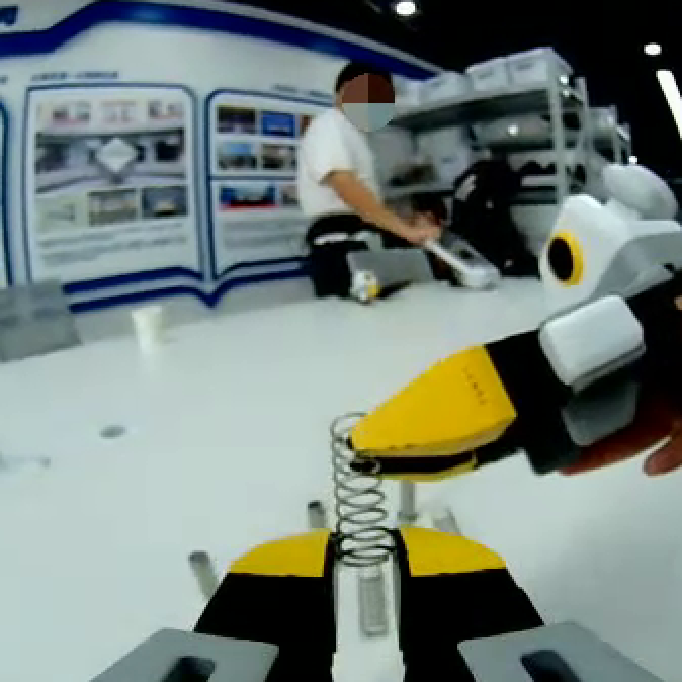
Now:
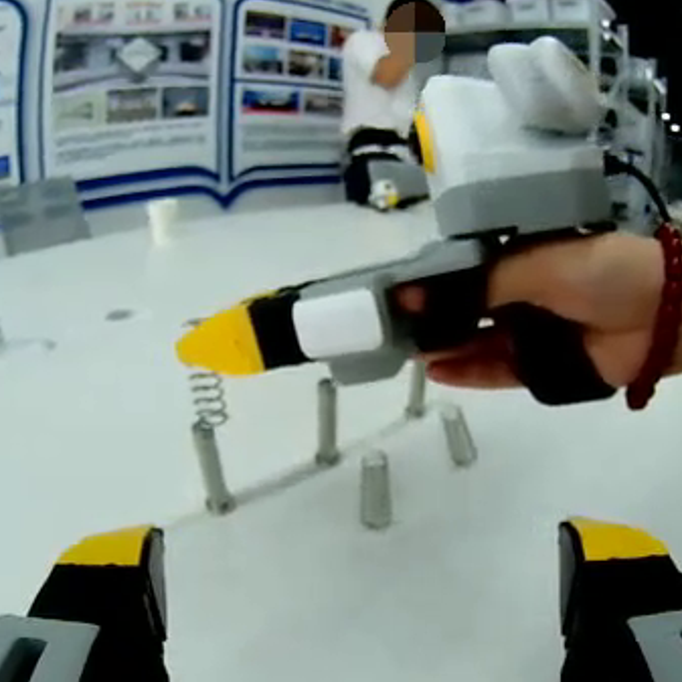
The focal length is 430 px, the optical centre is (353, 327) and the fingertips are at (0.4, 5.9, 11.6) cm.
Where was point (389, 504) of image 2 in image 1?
[386, 612]
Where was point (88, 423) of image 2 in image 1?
[90, 545]
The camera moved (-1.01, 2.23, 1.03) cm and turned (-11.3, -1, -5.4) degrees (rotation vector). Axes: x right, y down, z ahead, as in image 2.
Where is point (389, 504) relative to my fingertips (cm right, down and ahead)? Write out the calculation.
In image 1: (386, 612)
Lens distortion: noticeable, but triangulation still works here
Corrected for the turn = (386, 612) rotated by (11.3, 1, 5.4) degrees = (369, 505)
Disparity in x = 369 - 389 = -20 px
Pixels from centre = 369 - 353 = 16 px
Depth = (focal length * move right - pixels from centre * move ahead) / disparity = (430 * (-1.01) - 16 * 1.03) / (-20) = (-434.3 - 16.48) / (-20) = -450.78 / (-20) = 22.5 cm
Right of the camera ≈ 2.0 cm
Down from the camera ≈ 9.8 cm
Offset = (right, down, depth) - fingertips = (2.0, 9.8, 22.5) - (0.4, 5.9, 11.6) = (1.6, 3.9, 10.9) cm
Is that point where the fingertips would close? no
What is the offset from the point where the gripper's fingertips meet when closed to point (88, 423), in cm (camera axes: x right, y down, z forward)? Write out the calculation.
In image 1: (90, 545)
Lens distortion: too large to triangulate
Estimated depth ≈ 27.8 cm
Right of the camera ≈ -20.3 cm
Down from the camera ≈ 7.4 cm
Offset = (right, down, depth) - fingertips = (-20.3, 7.4, 27.8) - (0.4, 5.9, 11.6) = (-20.7, 1.5, 16.2) cm
Is that point where the fingertips would close? no
